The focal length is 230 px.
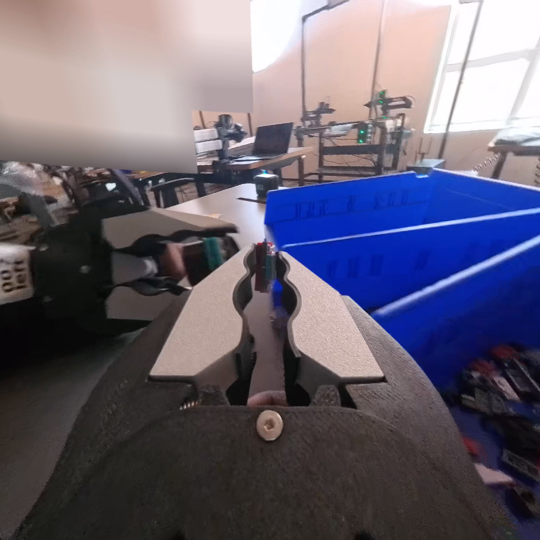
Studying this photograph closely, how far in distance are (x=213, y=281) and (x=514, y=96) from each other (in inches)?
161.31

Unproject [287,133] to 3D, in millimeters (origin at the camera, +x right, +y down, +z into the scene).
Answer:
(117, -914, 1513)

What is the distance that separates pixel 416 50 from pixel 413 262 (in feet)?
13.067

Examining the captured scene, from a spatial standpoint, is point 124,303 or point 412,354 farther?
point 124,303

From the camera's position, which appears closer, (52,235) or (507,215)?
(52,235)

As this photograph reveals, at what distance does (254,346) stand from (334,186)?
0.938 ft

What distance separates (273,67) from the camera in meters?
3.669

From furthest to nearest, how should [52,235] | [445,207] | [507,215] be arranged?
[445,207]
[507,215]
[52,235]

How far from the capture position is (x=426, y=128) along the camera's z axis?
3.013m

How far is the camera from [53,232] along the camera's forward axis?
17.4 cm

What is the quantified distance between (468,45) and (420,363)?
379.0cm

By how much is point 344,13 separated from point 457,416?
432.3 cm

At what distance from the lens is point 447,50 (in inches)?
103.63

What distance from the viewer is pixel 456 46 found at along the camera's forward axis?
2.584m

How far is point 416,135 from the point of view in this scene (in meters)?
3.062

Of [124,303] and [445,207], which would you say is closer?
[124,303]

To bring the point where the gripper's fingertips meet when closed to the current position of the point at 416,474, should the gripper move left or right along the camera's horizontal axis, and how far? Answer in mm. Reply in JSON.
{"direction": "right", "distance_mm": 30}

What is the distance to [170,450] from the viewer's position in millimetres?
46

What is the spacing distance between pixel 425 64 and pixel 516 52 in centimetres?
81.7

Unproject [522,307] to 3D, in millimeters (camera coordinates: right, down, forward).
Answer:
(212, 31, 190)

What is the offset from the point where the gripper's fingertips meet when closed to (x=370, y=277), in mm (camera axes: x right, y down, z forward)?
(103, 22, 75)

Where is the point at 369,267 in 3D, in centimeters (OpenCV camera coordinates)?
(9.6, -0.2, 22.0)

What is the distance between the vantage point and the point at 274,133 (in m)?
1.570

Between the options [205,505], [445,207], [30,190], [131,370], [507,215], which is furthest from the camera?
[30,190]

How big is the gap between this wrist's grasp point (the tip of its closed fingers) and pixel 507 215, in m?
0.215

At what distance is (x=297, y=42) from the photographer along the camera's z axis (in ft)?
10.921

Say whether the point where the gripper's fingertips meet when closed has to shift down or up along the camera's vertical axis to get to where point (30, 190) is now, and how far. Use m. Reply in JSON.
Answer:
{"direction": "up", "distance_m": 0.465}
